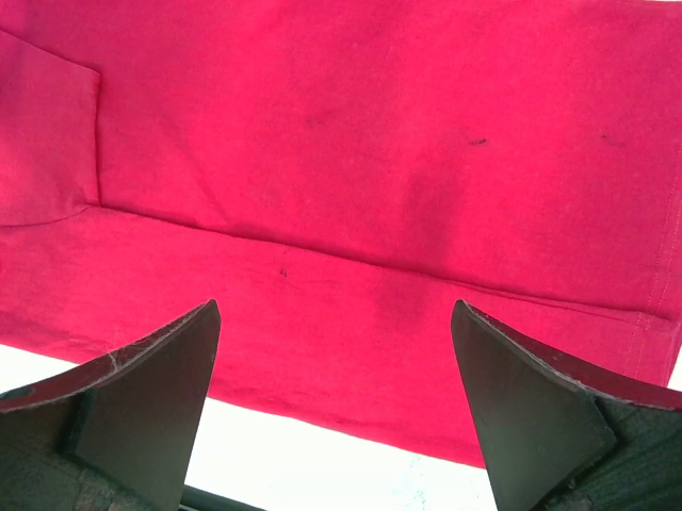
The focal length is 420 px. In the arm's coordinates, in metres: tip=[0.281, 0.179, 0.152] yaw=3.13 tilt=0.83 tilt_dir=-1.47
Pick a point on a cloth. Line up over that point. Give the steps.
Cloth: pixel (335, 169)
Spot straight below the gripper: (359, 278)
Error right in the picture ≈ -0.016 m
Error up in the picture ≈ 0.074 m
Picture right, in the arm's axes = (cos(yaw), sin(yaw)) = (cos(3.13), sin(3.13)) = (-1.000, 0.012)
Picture up, in the arm's axes = (-sin(yaw), cos(yaw)) = (-0.012, -1.000)
Move = error right × picture right + error up × picture up = -0.016 × (-1.000, 0.012) + 0.074 × (-0.012, -1.000) = (0.015, -0.074) m
Goal = tip + move = (0.281, 0.179) + (0.015, -0.074) = (0.296, 0.105) m
Length of the move = √(0.015² + (-0.074)²) = 0.076 m
Lined up before moving (within 0.02 m)? 0.076 ≥ 0.02, so no
